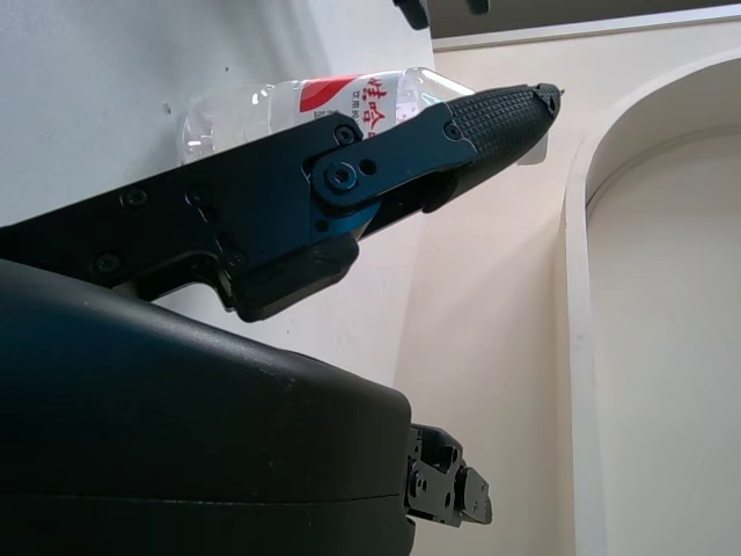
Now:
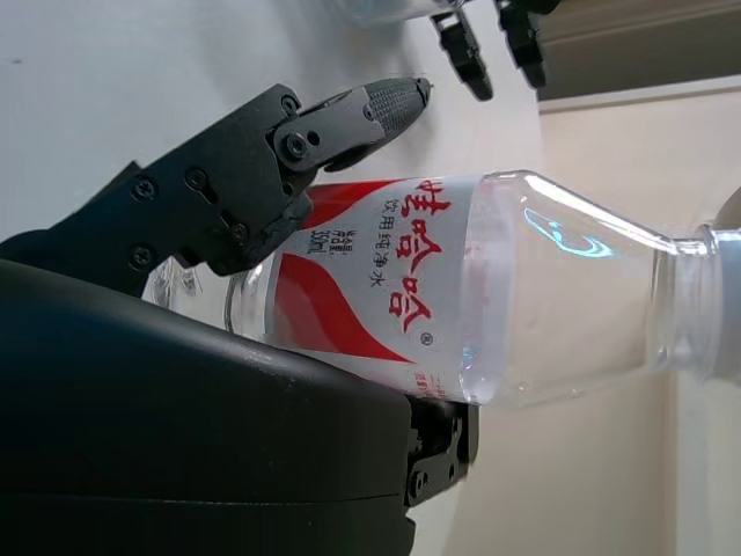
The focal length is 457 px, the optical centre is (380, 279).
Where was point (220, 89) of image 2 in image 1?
out of view
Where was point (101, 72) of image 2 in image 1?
out of view
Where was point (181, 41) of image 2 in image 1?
out of view
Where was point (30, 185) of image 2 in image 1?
out of view
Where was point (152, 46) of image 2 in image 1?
out of view
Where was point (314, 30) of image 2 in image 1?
out of view
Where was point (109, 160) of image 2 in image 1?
out of view
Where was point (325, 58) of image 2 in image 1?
out of view
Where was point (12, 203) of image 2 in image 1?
out of view
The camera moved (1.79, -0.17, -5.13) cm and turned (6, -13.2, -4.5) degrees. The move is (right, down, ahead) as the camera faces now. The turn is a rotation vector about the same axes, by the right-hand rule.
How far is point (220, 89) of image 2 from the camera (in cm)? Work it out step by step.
Same point in image 1: out of view, so can't triangulate
Depth by eye ≈ 23.8 cm
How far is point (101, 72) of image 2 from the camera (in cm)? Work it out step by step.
Same point in image 1: out of view, so can't triangulate
Depth by eye ≈ 18.6 cm
